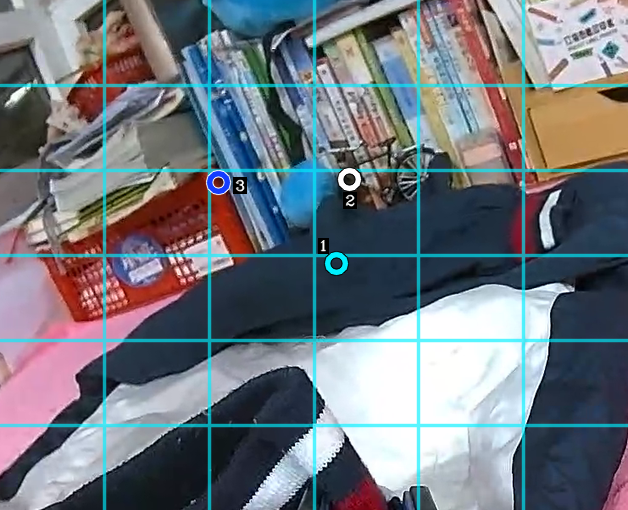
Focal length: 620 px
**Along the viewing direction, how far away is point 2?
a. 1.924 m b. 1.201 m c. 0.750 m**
c

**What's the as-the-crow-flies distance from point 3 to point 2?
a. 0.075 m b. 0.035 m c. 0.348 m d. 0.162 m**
d

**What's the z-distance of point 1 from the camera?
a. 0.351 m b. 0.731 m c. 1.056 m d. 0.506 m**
d

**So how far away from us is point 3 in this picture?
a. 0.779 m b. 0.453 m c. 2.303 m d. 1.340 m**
a

